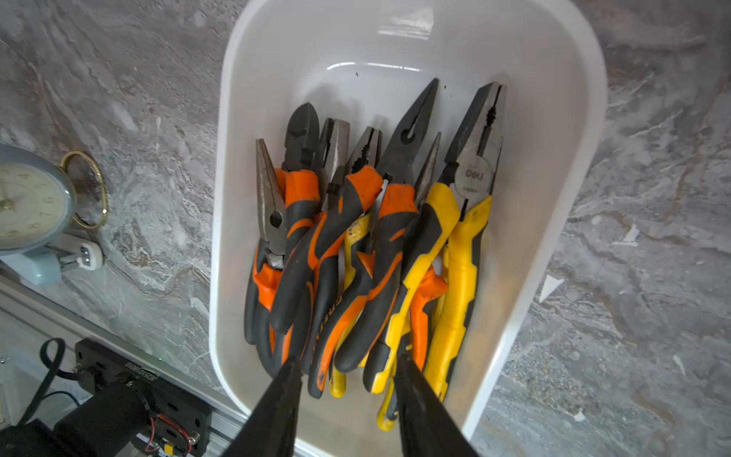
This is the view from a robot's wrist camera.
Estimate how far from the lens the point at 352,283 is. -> approx. 15.2 centimetres
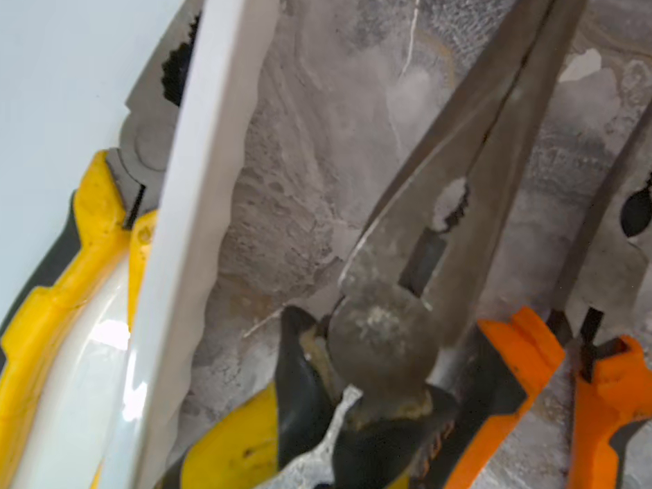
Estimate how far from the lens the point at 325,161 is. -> approx. 13.8 centimetres
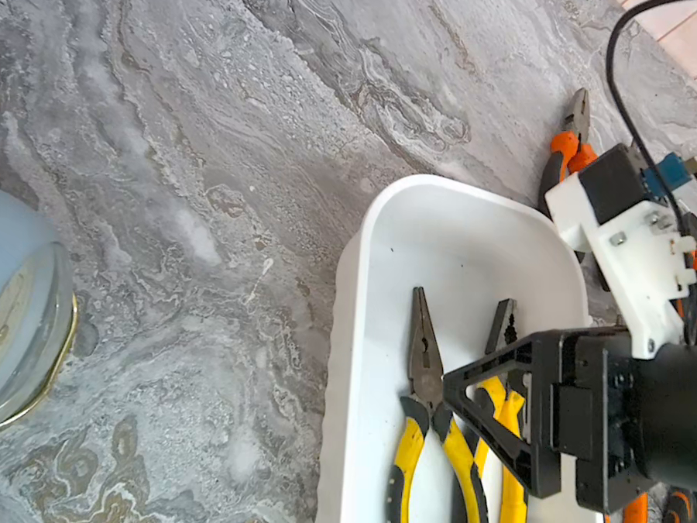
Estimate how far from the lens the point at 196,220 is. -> approx. 30.2 centimetres
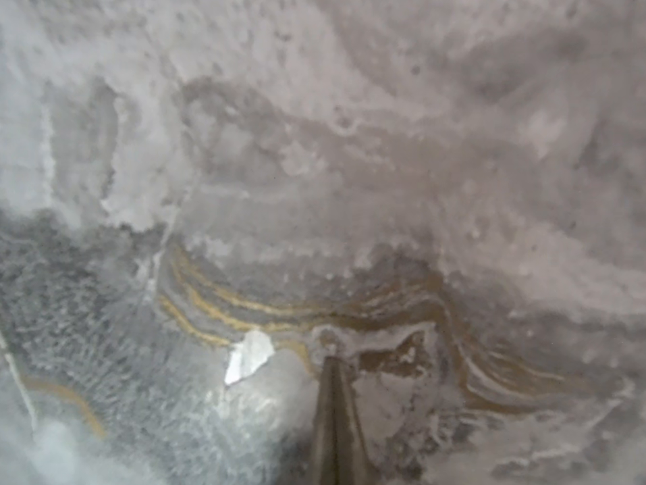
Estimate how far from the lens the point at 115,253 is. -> approx. 8.8 centimetres
